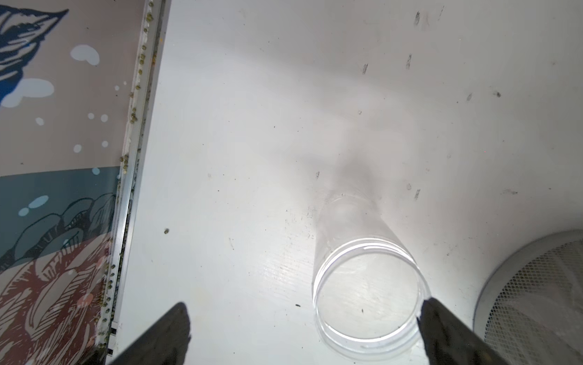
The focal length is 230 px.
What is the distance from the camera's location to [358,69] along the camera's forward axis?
0.221 meters

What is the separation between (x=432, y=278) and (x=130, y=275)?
1.101ft

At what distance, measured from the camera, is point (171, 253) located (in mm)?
273

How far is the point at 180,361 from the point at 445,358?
9.7cm

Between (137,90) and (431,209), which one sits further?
(137,90)

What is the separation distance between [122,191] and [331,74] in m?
0.303

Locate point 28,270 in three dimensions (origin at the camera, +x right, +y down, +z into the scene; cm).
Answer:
(-26.7, 8.3, 25.0)

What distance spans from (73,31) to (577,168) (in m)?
0.483

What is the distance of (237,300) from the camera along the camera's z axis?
26.9cm

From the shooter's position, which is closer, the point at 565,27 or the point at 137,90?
the point at 565,27

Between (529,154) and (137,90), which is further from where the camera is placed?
(137,90)

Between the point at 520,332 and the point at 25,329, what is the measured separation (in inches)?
18.95

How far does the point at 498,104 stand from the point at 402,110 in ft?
0.282

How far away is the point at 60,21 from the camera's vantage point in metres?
0.214

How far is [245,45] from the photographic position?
23.2cm

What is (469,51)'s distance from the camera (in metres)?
0.206

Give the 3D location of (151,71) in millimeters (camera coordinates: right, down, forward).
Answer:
(-170, -127, 292)

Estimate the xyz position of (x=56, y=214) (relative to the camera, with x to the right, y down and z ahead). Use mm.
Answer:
(-250, 32, 261)

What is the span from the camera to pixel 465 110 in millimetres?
213

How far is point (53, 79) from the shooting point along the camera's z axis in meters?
0.222

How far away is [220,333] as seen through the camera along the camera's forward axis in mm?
277
